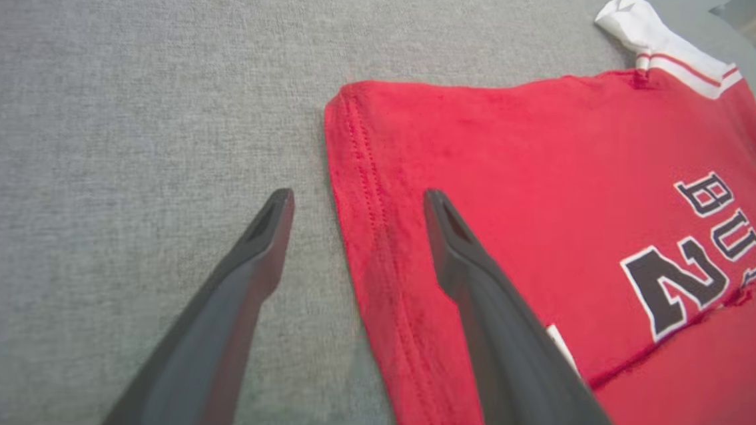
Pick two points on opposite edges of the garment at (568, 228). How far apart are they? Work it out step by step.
Actual size: about 15.7 cm
Edges: (521, 86), (618, 376)
Size in the image = sqrt((618 - 521)^2 + (376 - 86)^2) = 306 px
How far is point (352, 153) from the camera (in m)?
0.140
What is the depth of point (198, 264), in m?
0.115
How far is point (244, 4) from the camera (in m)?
0.166
